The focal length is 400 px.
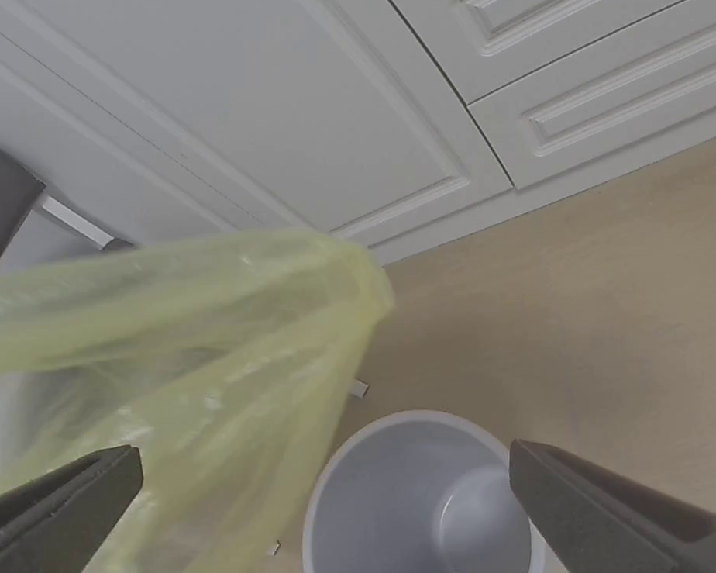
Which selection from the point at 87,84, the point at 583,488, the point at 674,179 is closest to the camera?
the point at 583,488

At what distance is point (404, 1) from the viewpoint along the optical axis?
0.361 metres

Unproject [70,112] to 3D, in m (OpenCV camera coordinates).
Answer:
(-0.431, -0.258, 0.475)

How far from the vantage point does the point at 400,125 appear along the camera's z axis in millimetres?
510

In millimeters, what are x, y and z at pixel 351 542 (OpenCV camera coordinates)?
(-2, 277, 397)

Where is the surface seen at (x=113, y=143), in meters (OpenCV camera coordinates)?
(-0.383, -0.221, 0.534)

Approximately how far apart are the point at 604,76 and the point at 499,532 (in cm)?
58.3

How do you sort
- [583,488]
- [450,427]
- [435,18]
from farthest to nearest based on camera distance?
1. [435,18]
2. [450,427]
3. [583,488]

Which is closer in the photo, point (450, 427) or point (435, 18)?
point (450, 427)

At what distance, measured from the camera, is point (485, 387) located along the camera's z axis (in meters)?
0.580

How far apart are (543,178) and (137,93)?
615 mm

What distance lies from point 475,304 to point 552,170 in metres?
0.242

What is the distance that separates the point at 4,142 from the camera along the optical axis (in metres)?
0.511

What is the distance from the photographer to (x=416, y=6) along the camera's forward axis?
366mm

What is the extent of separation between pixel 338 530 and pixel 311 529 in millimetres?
40

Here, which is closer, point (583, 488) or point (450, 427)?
point (583, 488)

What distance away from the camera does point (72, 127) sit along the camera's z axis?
1.639 ft

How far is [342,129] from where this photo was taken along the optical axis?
518 mm

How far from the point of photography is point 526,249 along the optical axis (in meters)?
0.638

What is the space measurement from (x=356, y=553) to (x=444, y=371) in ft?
1.033

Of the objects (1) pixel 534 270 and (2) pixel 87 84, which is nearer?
(2) pixel 87 84

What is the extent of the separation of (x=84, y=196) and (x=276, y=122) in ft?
1.410

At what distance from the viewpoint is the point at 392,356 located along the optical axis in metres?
0.711
